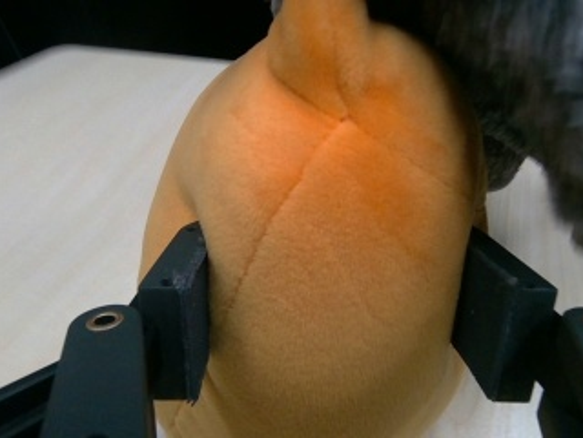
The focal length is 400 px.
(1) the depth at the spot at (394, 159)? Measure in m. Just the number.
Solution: 0.073
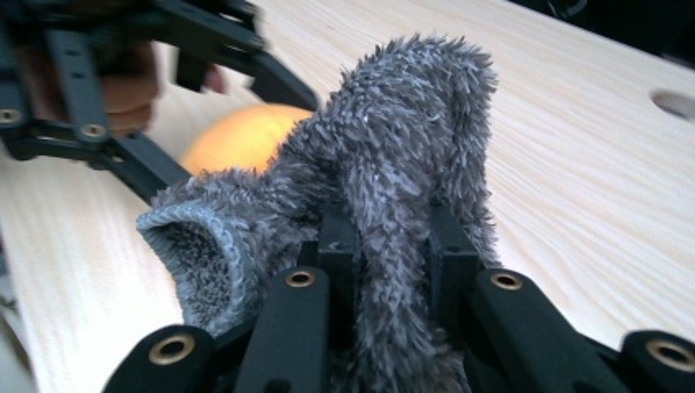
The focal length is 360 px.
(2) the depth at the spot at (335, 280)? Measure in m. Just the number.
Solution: 0.075
